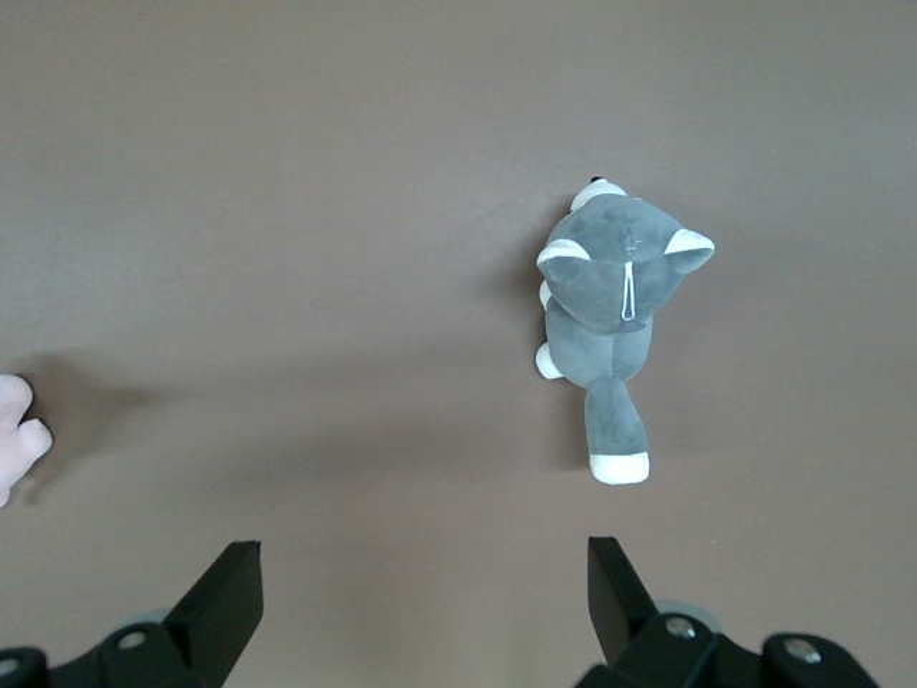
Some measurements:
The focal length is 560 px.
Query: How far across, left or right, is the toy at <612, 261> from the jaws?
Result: 13.1 centimetres to the right
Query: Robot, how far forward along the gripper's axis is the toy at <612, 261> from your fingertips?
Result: roughly 28.0 centimetres
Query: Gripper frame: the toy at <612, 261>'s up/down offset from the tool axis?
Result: 9.4 centimetres up
